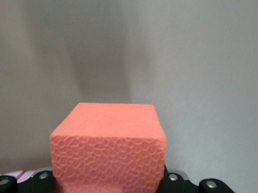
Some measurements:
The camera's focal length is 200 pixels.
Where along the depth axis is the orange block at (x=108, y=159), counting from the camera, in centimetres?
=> approximately 10.6 cm
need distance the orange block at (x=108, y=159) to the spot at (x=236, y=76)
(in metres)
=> approximately 0.213 m
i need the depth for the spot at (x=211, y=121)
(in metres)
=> approximately 0.266 m
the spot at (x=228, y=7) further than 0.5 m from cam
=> no
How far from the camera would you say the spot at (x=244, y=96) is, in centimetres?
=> approximately 25.6 cm
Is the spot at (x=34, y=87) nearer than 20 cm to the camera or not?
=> no
